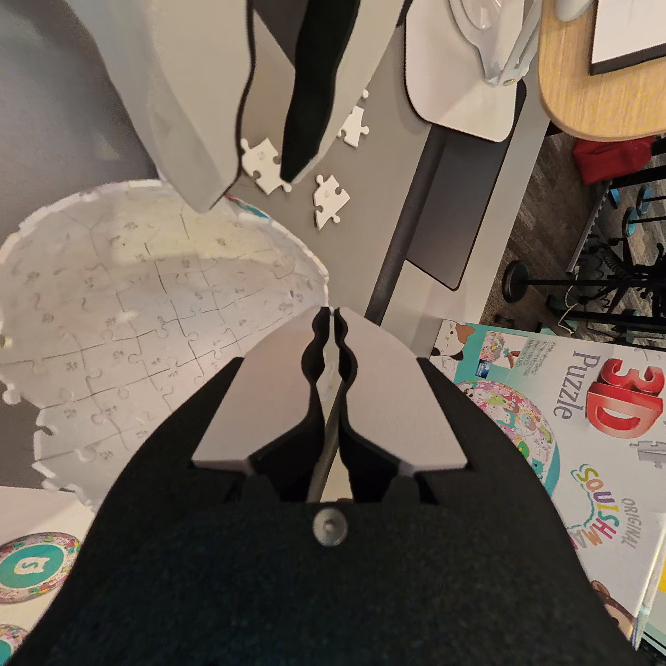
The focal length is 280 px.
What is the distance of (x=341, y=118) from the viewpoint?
0.094 meters

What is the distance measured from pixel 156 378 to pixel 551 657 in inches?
7.09

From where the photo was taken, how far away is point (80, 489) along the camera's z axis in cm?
10.5

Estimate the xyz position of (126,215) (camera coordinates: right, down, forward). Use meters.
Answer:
(-0.077, -0.044, 0.104)

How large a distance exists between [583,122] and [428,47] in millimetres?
168

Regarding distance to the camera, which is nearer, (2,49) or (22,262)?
(22,262)

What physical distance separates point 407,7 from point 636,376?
0.798 ft

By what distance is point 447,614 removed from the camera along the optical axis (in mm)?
40

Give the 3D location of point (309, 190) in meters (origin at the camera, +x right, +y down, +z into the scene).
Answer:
(-0.018, -0.109, 0.215)

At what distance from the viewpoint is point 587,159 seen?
1.701 m

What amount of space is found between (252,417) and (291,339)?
0.035m

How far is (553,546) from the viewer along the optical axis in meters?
0.051

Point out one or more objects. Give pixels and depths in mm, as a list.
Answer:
- printed puzzle box [576,414]: 206 mm
- wooden tabletop [576,90]: 153 mm

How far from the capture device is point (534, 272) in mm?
1748

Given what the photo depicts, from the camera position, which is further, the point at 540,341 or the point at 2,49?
the point at 540,341

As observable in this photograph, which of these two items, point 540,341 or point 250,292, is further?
point 540,341

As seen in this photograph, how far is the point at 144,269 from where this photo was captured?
0.446ft

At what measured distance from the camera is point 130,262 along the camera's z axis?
0.127 metres
